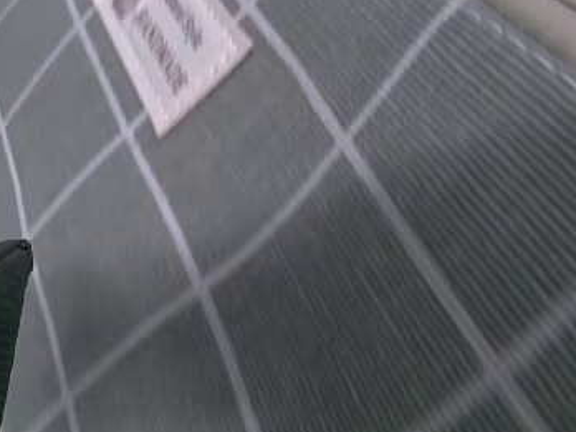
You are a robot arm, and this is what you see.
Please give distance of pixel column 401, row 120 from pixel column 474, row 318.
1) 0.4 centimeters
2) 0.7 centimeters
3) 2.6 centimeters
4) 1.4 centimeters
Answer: 3
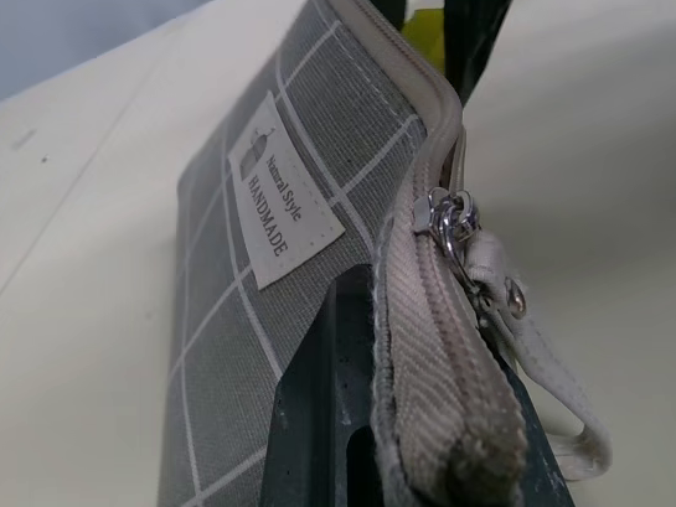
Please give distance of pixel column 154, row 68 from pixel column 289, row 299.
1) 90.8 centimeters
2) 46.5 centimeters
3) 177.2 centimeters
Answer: 2
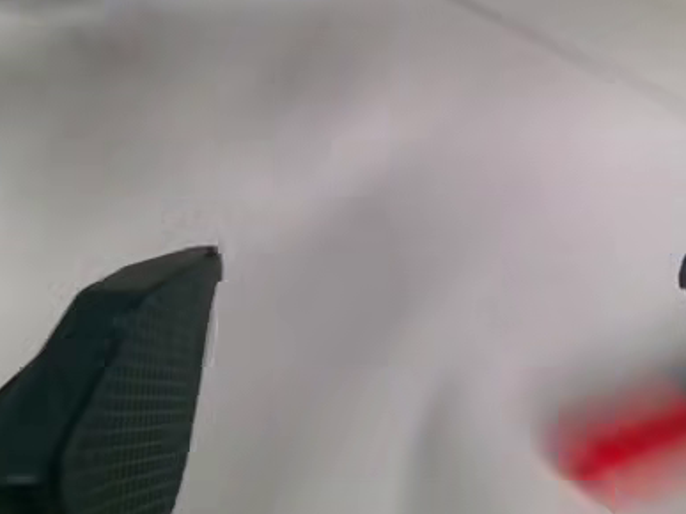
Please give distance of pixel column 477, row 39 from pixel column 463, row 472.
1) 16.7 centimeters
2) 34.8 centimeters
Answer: 1
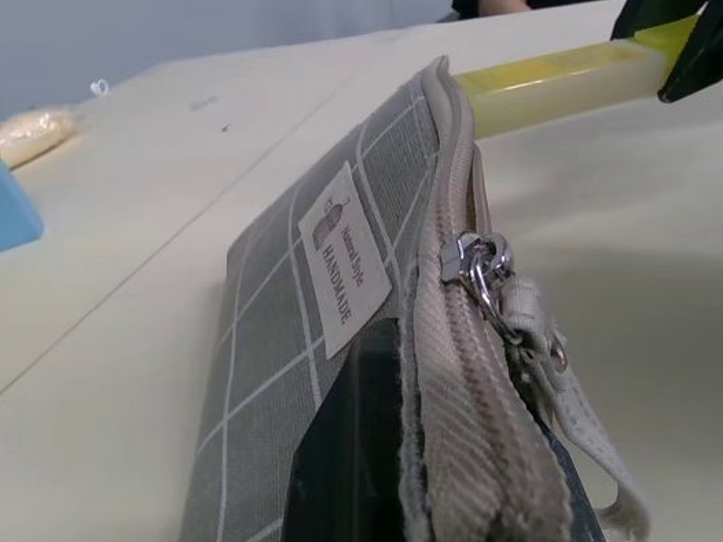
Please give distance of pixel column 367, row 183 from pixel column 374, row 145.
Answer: 1.3 centimeters
